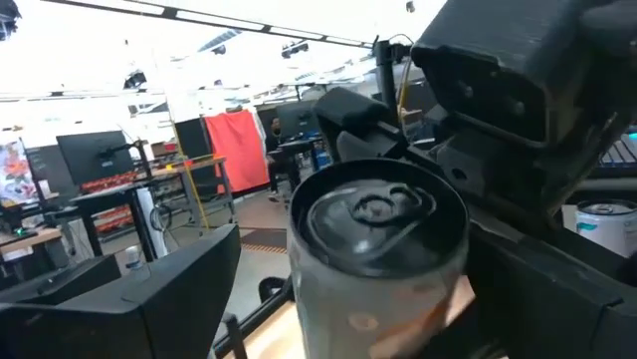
Operator: what's the forward distance to the can near (607,217) from the fingertips along the gripper's pointing direction
Robot: ~22.7cm
Operator: Give the horizontal offset in the image from the fingertips to the canned beverage near (379,238).
Robot: right: 0.6cm
Operator: how far is the can near (607,217) off the gripper centerline, left or right?
Robot: right: 31.0cm
